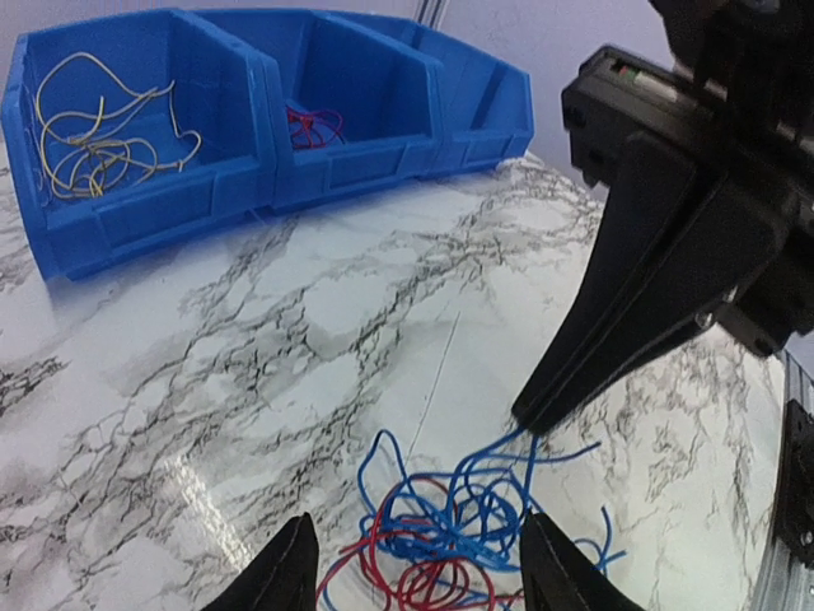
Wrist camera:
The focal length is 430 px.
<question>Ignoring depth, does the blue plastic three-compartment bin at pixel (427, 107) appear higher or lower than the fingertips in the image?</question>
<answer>higher</answer>
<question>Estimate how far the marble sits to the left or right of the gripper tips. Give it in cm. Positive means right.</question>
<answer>-10.8</answer>
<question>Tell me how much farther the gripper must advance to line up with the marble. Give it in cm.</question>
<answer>9.5</answer>
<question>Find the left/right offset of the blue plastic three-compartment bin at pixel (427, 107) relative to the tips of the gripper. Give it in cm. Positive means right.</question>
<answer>0.8</answer>
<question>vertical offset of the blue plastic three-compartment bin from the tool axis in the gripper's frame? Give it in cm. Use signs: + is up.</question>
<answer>10.5</answer>
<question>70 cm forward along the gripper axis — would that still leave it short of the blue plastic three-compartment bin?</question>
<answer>nope</answer>
